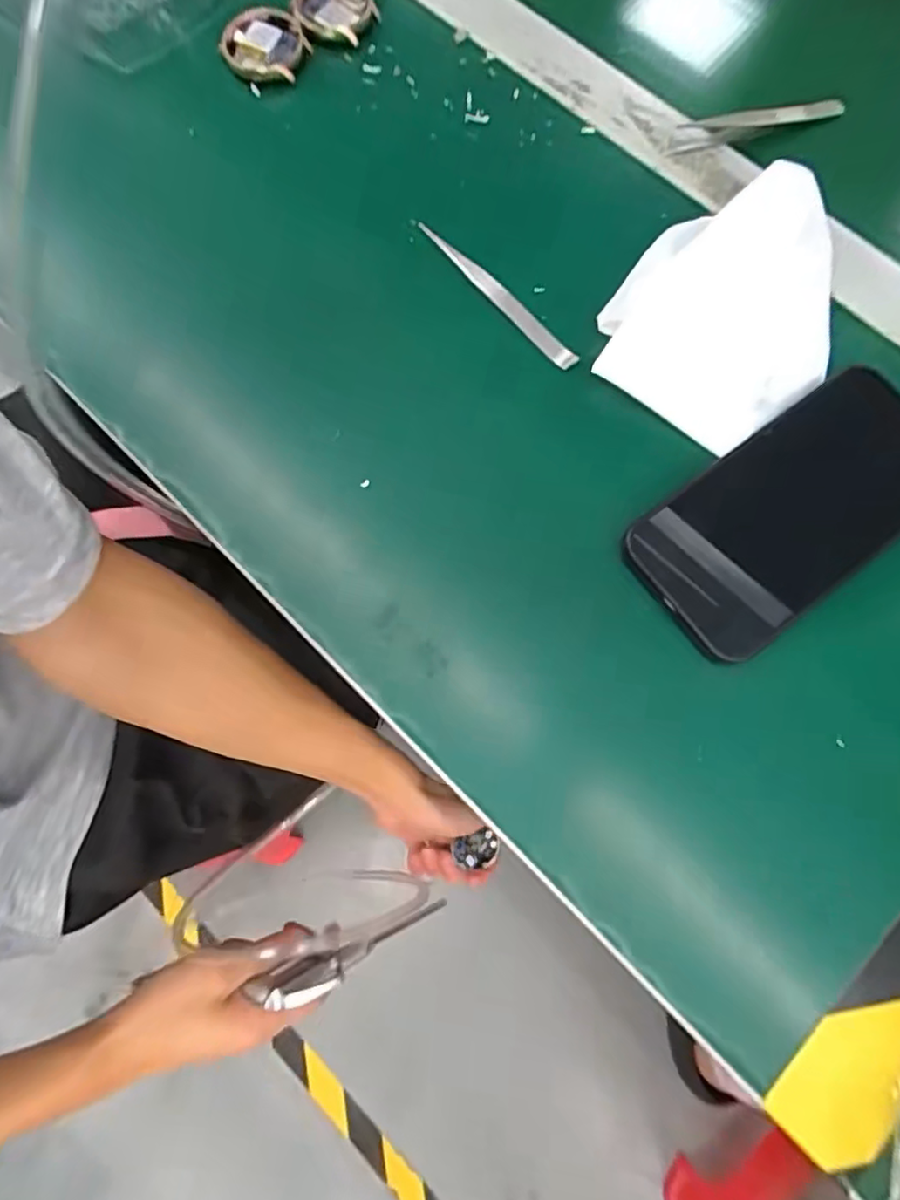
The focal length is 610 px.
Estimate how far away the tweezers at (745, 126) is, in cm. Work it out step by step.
Edge pixels: (668, 141), (843, 102)
Real span parallel to the image plane: about 9.7 cm
Apparent span = sqrt((843 - 668)^2 + (141 - 102)^2) = 179 px
Distance = focal length * real span / apparent span = 610 * 9.7 / 179 = 33.1 cm
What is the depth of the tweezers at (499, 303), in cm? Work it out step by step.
Edge pixels: (419, 222), (572, 367)
Real span parallel to the image plane: about 10.7 cm
Apparent span = sqrt((572 - 419)^2 + (367 - 222)^2) = 211 px
Distance = focal length * real span / apparent span = 610 * 10.7 / 211 = 30.9 cm
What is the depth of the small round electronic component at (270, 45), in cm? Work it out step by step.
Edge pixels: (218, 45), (311, 46)
Real span parallel to the image plane: about 5.3 cm
Apparent span = sqrt((311 - 218)^2 + (46 - 45)^2) = 93 px
Distance = focal length * real span / apparent span = 610 * 5.3 / 93 = 34.8 cm
